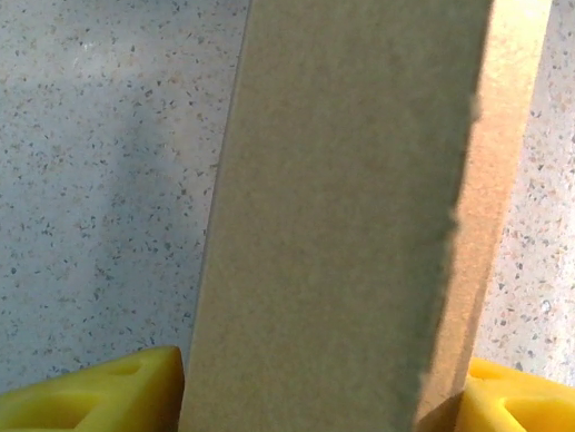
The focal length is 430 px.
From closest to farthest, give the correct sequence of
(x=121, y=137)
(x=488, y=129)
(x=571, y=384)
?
1. (x=488, y=129)
2. (x=571, y=384)
3. (x=121, y=137)

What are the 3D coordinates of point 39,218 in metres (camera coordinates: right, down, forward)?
(-0.136, 0.002, 0.239)

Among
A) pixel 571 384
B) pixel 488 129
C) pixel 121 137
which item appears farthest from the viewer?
pixel 121 137

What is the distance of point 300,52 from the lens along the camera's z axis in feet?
0.234

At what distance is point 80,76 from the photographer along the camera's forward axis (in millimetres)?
243

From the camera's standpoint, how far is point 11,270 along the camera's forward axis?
238 mm

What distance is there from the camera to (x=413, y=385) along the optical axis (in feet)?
0.210

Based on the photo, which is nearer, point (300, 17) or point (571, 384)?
point (300, 17)

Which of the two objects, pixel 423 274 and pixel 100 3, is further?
pixel 100 3

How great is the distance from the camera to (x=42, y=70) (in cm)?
24.8

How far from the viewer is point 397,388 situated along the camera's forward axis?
0.065m

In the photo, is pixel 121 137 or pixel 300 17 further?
pixel 121 137

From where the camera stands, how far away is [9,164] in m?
0.245

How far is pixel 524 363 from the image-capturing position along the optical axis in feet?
0.629

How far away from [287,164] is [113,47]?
214 millimetres

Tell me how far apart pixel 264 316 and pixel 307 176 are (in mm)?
24

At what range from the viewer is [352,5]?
67mm

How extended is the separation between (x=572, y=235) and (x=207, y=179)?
177 millimetres

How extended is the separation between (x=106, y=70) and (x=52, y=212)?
0.083 meters

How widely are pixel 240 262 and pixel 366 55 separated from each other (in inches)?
1.54

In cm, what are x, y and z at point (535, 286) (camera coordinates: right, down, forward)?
(11.3, 3.2, 19.4)

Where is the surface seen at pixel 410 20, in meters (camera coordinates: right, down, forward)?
(0.018, -0.029, 0.063)
